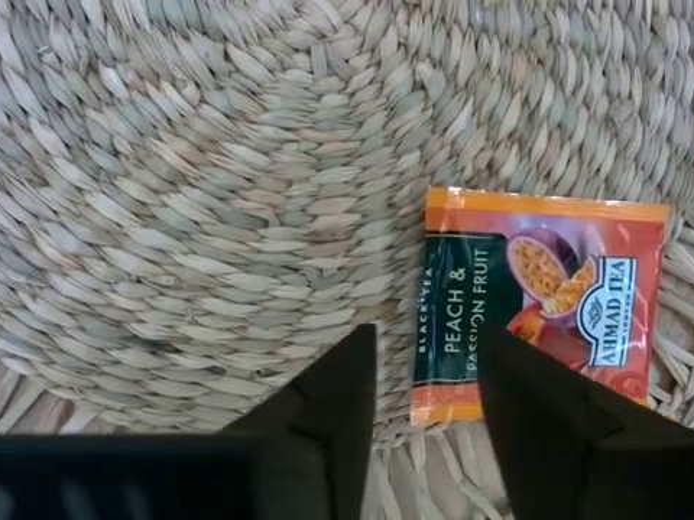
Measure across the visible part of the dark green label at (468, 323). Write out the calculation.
Real size ≈ 4.0 cm
Endpoints: (465, 382), (474, 233)
Size in pixels = √((474 − 465)² + (382 − 233)²) = 149 px
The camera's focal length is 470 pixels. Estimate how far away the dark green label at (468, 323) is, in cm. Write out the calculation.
Distance from the camera = focal length × real size / size in pixels = 470 × 4.0 / 149 = 12.6 cm
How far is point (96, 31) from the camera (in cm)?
10.9
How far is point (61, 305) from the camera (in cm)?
11.2
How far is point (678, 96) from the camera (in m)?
0.139
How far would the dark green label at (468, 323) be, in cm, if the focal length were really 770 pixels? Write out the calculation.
Distance from the camera = focal length × real size / size in pixels = 770 × 4.0 / 149 = 20.7 cm
